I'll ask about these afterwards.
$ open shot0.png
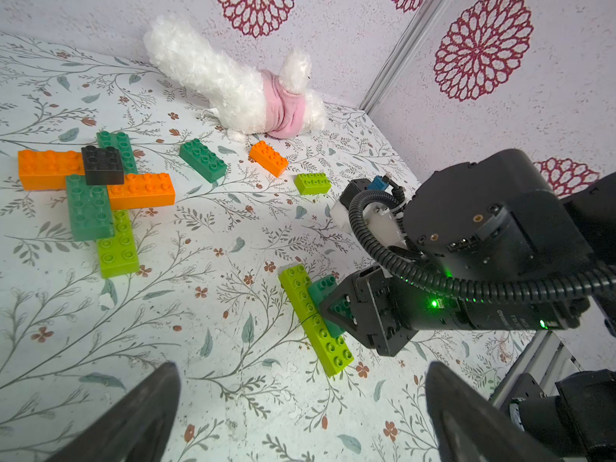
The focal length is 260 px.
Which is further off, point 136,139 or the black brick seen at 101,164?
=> Point 136,139.
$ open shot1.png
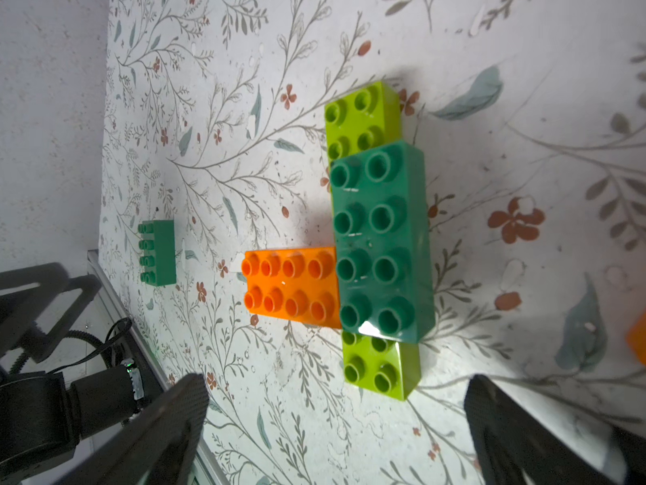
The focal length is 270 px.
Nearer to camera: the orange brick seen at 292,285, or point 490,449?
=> Point 490,449.
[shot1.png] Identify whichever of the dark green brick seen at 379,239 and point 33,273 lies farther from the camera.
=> Point 33,273.
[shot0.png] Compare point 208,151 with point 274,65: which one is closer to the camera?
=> Point 208,151.
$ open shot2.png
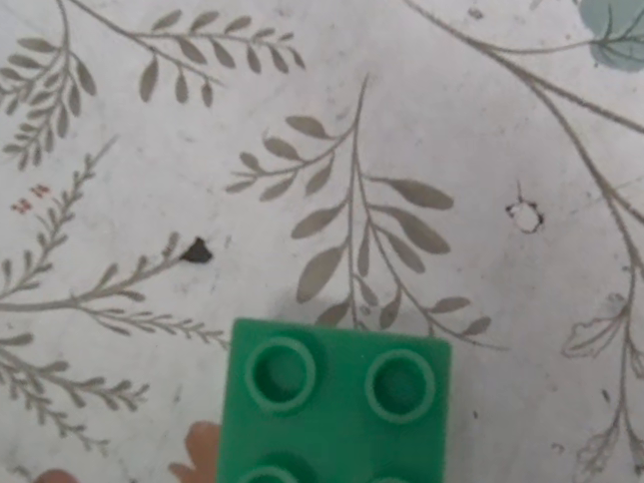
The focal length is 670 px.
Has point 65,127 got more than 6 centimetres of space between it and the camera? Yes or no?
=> Yes.
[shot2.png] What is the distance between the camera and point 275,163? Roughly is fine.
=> 12 centimetres.
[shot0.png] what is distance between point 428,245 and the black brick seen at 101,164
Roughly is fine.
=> 31 centimetres.
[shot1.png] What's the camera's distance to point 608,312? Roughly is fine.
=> 9 centimetres.
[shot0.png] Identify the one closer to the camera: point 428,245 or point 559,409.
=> Point 428,245.
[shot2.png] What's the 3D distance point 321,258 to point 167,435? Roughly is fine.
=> 4 centimetres.
